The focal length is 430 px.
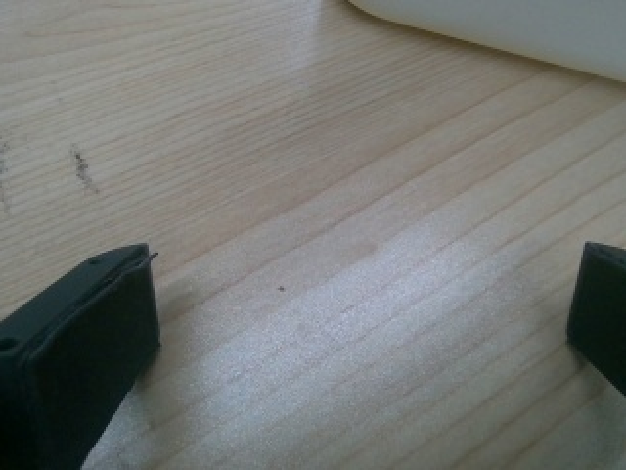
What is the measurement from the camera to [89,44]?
0.141 metres

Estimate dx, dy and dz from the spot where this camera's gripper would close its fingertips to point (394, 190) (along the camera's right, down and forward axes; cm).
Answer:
(1.1, -1.9, 0.1)

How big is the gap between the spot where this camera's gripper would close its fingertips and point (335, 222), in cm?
1.2

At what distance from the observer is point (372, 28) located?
142 millimetres

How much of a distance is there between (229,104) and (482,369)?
0.327 ft

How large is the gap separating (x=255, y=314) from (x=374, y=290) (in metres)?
0.029

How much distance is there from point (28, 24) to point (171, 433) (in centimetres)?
14.3

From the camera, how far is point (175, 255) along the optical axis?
0.353 ft

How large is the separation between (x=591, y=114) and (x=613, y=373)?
0.286ft

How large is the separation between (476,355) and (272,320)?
0.047 metres

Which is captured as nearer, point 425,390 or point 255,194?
point 425,390

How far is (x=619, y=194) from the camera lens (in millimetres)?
113

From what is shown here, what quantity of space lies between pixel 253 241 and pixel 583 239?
0.085 meters

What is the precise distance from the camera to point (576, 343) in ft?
0.312

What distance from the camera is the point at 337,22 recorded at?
0.472ft

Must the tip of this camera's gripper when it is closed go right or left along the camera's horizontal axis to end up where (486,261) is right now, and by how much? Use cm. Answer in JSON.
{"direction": "right", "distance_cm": 3.2}

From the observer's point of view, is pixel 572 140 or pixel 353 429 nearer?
pixel 353 429

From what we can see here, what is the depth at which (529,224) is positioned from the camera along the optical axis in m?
0.109

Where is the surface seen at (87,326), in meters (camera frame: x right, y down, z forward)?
(-0.034, 0.014, 0.065)

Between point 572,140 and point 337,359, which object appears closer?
point 337,359

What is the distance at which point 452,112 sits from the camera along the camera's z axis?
4.95 inches

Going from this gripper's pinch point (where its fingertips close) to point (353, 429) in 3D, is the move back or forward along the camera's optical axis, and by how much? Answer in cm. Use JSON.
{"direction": "back", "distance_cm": 2.3}

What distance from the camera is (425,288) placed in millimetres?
102

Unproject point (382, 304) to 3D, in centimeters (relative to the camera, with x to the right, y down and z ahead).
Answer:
(1.7, 1.7, 10.1)

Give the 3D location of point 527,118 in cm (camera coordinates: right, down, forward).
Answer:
(6.3, -3.4, 12.4)
